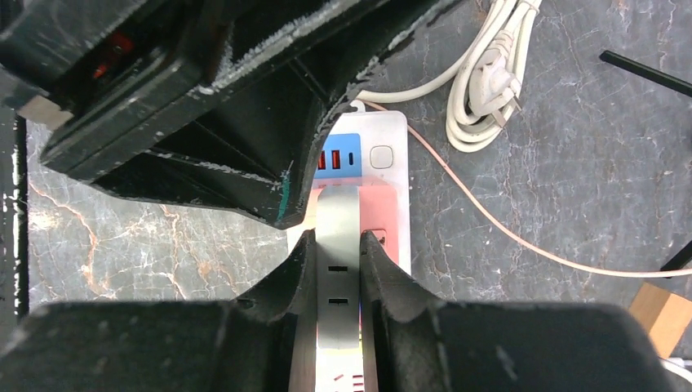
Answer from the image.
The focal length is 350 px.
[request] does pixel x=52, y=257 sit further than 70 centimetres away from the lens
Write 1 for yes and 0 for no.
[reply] 0
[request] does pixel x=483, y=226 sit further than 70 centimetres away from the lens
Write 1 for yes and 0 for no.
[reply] 0
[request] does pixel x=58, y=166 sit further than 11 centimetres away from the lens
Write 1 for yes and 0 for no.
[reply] 0
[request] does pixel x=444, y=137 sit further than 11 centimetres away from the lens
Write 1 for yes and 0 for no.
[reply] 1
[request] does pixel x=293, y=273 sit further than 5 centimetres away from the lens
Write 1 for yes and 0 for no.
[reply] 1
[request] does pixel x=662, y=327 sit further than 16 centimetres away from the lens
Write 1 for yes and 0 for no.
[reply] 1
